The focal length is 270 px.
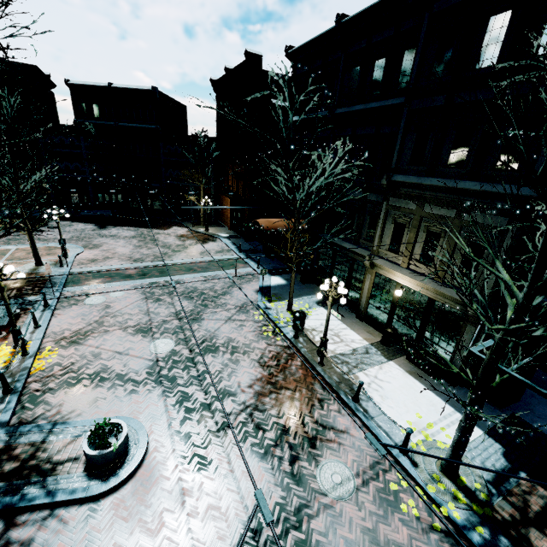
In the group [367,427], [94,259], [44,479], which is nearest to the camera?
[44,479]

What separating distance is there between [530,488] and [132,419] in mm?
11381

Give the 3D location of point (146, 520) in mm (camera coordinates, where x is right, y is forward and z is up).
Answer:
(-2877, 6199, -5608)

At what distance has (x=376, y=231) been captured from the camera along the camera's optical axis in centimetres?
1316

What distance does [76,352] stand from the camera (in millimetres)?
11070

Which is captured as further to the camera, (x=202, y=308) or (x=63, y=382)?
(x=202, y=308)

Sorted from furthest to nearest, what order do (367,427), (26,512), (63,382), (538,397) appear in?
(538,397), (63,382), (367,427), (26,512)

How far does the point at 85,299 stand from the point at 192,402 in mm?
9897

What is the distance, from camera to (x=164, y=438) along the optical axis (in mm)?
8008

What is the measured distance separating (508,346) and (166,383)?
1020 centimetres

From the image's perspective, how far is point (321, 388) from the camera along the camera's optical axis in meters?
10.3

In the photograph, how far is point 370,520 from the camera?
6527mm

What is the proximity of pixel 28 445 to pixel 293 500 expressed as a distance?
23.7ft

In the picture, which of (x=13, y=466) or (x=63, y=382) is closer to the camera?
(x=13, y=466)

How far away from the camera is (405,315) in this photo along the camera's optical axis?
12445 mm

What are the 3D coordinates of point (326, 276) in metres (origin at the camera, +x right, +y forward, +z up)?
(3.46, 17.73, -0.19)

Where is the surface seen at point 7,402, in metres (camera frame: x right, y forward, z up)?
(-8.34, 8.56, -4.03)

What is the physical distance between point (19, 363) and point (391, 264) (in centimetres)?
1539

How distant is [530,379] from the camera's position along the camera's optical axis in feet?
32.0

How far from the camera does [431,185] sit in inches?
407

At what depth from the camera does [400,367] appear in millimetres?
11547

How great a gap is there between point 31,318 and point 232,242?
17171mm
